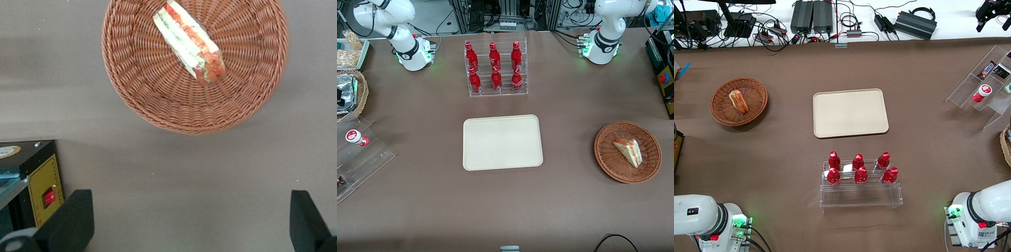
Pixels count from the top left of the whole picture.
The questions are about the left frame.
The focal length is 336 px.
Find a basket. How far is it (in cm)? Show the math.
Position in the image: (134, 84)
Edge pixels: (101, 40), (288, 40)
Size in the image = 288 - 101 = 187 px
Physical size ≈ 29.2 cm
Distance from the camera = focal length * physical size / size in the image = 336 * 29.2 / 187 = 52.5 cm
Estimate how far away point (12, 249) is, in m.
0.103
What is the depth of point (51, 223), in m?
0.119
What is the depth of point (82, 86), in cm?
59.6
